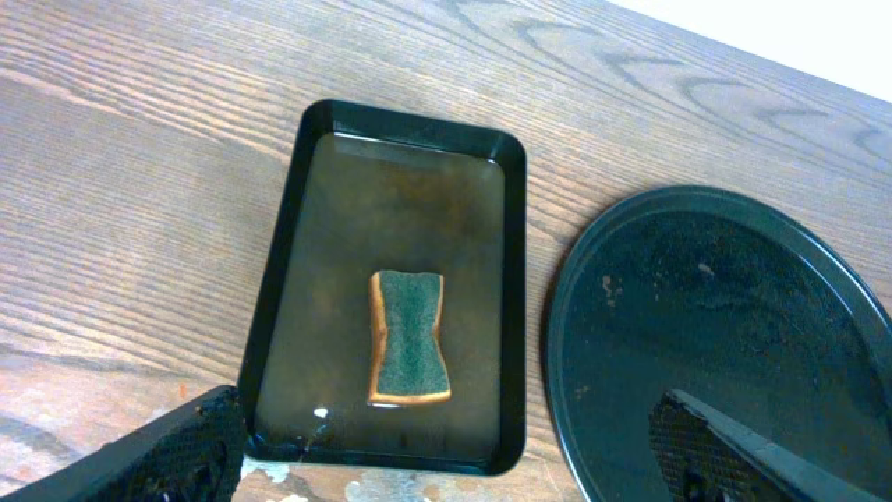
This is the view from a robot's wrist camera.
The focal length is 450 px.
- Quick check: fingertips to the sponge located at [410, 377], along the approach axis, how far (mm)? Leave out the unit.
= 167
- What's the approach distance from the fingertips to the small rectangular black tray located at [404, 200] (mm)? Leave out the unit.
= 297
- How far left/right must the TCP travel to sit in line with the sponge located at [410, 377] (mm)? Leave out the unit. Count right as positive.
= -26
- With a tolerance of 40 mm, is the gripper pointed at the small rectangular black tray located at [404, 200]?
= Nope.
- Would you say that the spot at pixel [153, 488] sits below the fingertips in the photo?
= Yep.
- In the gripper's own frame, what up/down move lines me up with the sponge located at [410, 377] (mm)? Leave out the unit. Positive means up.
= -138
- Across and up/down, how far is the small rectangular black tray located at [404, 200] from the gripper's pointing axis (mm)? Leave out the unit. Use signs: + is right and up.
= [-38, -58]
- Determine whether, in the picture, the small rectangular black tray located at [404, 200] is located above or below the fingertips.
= Above.
